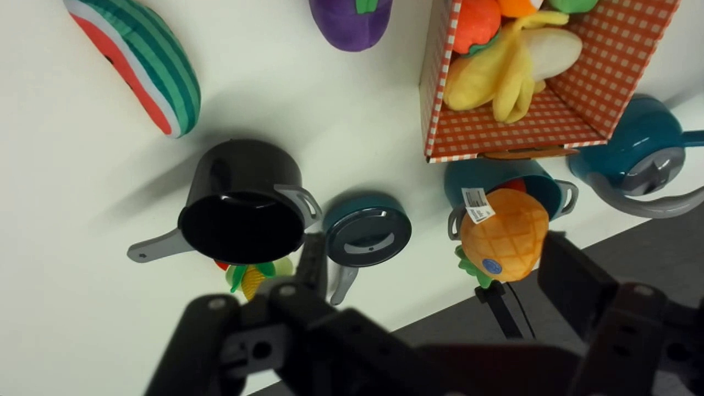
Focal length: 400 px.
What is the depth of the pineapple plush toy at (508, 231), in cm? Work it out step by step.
True span ~ 8.7 cm
Endpoints: (476, 267), (537, 200)
Apparent span = sqrt((537 - 476)**2 + (267 - 200)**2) = 91 px
Distance = focal length * true span / apparent span = 400 * 8.7 / 91 = 38.2 cm
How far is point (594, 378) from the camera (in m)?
0.075
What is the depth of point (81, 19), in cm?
29.3
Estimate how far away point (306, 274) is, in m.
0.128
